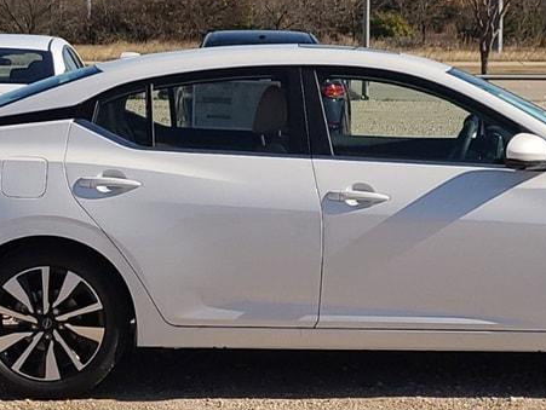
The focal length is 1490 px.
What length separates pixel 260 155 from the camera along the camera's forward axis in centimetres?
682

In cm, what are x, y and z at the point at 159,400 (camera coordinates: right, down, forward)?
(-52, 89, 680)

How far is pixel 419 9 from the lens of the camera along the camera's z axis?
196ft

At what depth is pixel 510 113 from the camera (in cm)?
682

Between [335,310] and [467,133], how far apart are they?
3.35 feet

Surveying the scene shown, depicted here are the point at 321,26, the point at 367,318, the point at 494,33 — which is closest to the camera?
the point at 367,318

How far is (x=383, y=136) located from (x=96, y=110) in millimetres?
1332

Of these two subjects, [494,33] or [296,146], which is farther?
[494,33]

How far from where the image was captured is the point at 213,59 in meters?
6.97

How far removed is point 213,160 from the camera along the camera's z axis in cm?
680

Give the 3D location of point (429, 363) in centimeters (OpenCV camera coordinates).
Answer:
(79, 80, 748)

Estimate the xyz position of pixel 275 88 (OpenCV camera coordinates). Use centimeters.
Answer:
(1, -54, 693)

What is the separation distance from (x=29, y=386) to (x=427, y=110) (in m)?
2.29

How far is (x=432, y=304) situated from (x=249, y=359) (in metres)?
1.26

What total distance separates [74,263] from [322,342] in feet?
3.85

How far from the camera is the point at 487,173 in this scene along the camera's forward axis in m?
6.72

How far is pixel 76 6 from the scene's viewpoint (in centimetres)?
5901

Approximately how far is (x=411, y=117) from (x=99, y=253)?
5.43ft

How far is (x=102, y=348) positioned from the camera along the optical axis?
6700 millimetres

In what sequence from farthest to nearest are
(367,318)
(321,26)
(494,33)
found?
(321,26), (494,33), (367,318)

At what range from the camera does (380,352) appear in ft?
25.5

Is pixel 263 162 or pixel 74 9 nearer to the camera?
pixel 263 162
